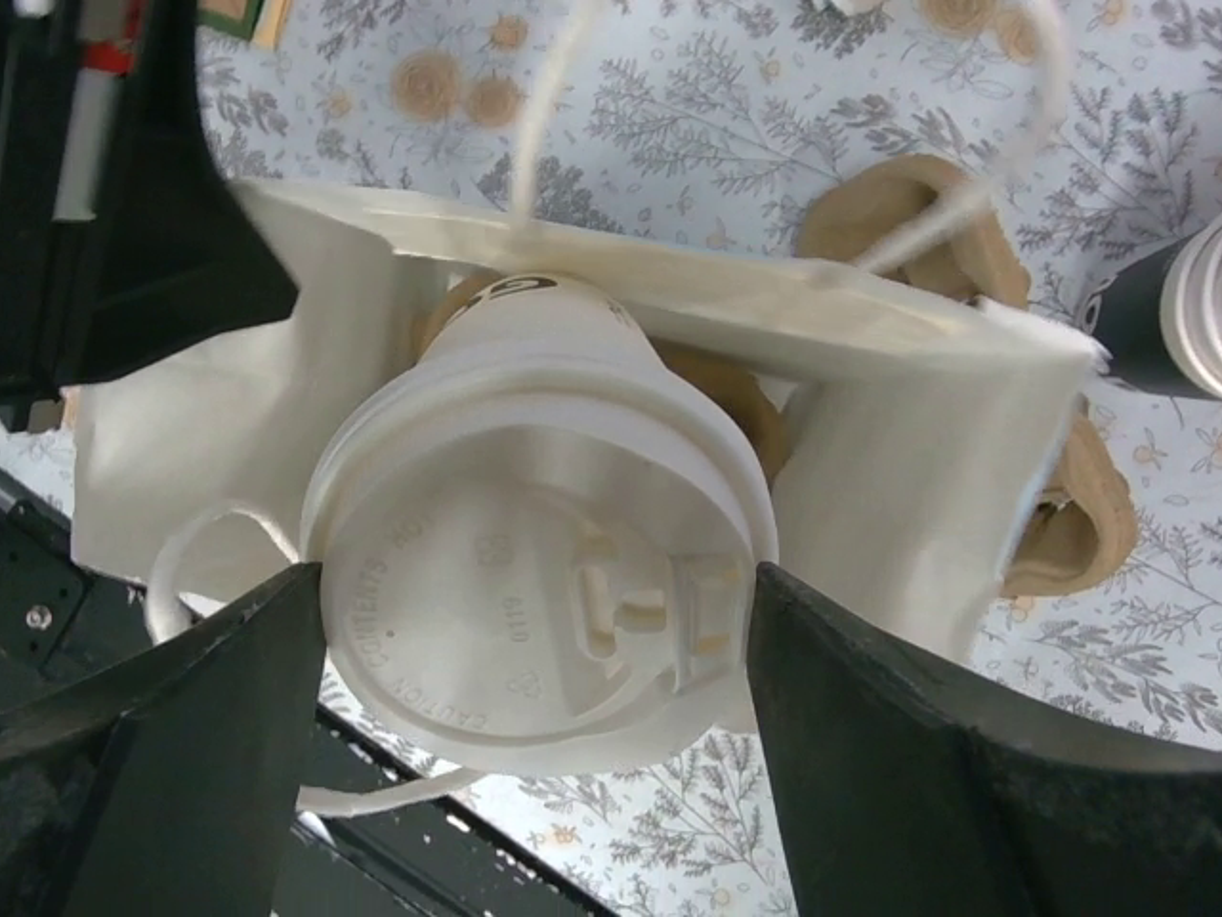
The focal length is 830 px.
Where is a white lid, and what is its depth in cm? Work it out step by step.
Pixel: (539, 533)
Edges: (508, 773), (563, 354)
Apparent size = √((563 - 508)² + (773 - 354)²) = 423 px
Actual size ≈ 7.6 cm
Depth = focal length × actual size / apparent size = 830 × 7.6 / 423 = 14.9 cm
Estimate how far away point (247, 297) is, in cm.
22.6
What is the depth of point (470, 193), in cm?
46.7
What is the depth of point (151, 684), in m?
0.088
